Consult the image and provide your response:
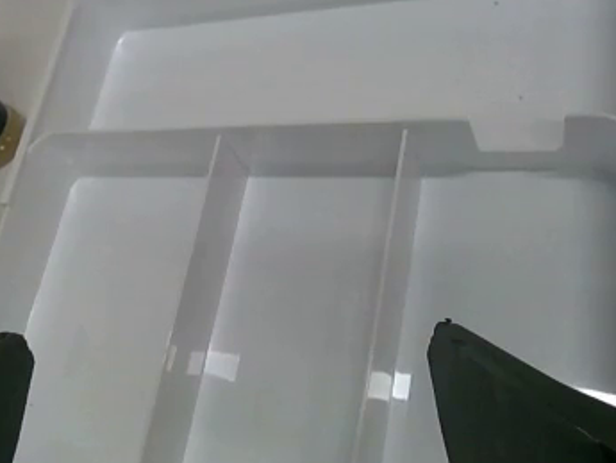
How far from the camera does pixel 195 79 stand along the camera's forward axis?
0.363m

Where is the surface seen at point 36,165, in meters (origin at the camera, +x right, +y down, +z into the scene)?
(-0.132, -0.032, 0.333)

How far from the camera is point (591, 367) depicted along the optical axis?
0.245m

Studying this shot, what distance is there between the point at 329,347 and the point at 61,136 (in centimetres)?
16.4

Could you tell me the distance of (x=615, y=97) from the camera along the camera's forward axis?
0.936ft

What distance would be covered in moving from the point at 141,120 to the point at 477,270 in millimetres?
191

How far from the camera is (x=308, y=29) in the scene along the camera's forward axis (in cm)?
35.1

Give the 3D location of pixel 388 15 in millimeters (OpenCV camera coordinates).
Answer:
(37, -102, 338)

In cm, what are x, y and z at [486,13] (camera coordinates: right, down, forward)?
(7.9, -9.6, 32.1)

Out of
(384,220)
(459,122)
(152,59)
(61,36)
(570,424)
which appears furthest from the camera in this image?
(152,59)

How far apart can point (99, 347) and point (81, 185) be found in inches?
3.51

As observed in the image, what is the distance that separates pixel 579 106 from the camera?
28.8cm

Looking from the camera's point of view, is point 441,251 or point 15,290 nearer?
point 441,251

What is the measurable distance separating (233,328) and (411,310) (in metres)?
0.075

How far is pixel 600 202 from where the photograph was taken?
26.7cm

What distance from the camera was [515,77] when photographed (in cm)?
30.3

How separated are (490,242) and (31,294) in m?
0.213

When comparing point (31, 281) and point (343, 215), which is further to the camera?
point (31, 281)

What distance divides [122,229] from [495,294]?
17.6 cm

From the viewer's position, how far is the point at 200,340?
0.947 ft

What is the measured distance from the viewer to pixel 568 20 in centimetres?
30.6

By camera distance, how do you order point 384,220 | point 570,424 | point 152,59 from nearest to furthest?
point 570,424, point 384,220, point 152,59

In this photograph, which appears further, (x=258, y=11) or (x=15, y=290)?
(x=258, y=11)
